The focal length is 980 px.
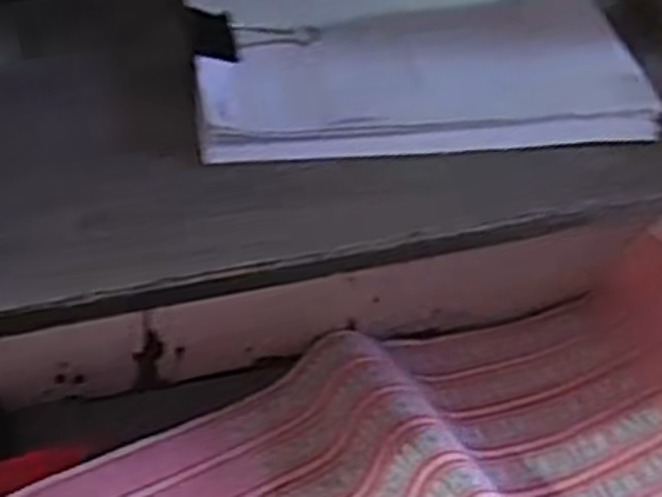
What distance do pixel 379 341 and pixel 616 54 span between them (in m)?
0.286

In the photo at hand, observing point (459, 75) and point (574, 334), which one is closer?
point (459, 75)

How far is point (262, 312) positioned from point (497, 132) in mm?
267

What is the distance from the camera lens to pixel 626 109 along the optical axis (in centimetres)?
47.1

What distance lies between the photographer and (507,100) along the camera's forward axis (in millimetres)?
471

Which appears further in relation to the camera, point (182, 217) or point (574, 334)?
point (574, 334)

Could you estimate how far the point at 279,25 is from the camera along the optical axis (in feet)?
1.616

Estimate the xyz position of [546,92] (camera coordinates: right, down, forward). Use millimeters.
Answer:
(105, -76, 477)

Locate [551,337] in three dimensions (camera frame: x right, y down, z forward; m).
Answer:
(0.158, 0.064, 0.714)

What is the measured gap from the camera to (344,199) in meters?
0.454

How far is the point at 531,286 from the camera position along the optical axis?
2.368 feet

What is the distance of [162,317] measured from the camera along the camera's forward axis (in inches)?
25.16

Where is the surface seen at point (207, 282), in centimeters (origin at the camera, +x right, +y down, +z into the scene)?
(-5.1, 1.4, 40.2)

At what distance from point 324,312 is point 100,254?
27.9 centimetres

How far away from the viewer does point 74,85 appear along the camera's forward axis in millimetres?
466

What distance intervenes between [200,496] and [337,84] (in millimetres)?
288

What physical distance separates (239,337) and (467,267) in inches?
6.93

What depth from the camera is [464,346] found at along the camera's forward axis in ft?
2.363

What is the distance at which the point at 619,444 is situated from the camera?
649mm

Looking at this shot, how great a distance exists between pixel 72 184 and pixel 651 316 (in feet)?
1.427

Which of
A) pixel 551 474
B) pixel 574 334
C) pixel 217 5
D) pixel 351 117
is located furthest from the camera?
pixel 574 334

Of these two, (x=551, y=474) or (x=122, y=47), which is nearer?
(x=122, y=47)

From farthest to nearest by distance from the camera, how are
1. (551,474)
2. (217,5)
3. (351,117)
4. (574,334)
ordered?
(574,334), (551,474), (217,5), (351,117)
